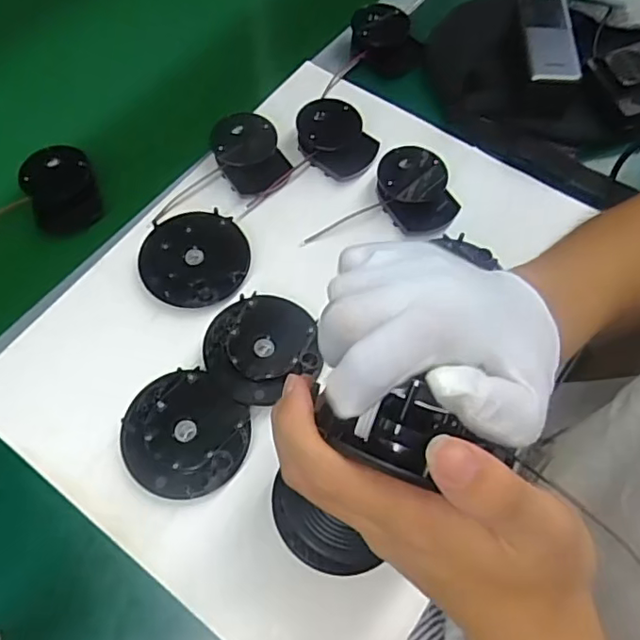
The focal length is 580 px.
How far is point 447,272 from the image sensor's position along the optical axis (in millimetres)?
264

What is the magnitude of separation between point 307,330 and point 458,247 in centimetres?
15.4

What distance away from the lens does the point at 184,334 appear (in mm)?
476

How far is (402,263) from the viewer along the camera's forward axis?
0.265 meters

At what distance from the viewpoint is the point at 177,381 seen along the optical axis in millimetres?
444

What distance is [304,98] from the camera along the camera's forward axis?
60.2 centimetres

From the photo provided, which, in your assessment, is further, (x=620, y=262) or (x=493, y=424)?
(x=620, y=262)

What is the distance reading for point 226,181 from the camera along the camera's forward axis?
0.538 metres

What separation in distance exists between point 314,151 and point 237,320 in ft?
0.612

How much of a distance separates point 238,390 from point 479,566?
0.253m

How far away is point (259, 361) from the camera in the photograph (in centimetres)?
45.7

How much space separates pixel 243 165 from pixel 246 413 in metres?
0.232

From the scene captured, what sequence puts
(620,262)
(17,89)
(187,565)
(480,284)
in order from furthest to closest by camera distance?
1. (17,89)
2. (187,565)
3. (620,262)
4. (480,284)

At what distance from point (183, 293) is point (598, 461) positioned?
0.331 m

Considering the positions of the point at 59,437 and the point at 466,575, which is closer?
the point at 466,575

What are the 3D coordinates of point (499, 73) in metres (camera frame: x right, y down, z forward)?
(0.184, -0.256, 0.598)

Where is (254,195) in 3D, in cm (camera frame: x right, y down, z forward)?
(-6.3, -11.8, 53.7)

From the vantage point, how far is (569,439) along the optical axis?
434mm

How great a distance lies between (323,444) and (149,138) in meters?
0.920

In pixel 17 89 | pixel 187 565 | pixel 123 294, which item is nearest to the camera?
pixel 187 565

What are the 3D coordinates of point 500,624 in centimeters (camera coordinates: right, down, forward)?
(7.2, 12.2, 24.1)

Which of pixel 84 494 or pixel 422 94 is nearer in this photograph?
pixel 84 494

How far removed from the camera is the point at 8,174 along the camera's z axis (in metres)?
0.923
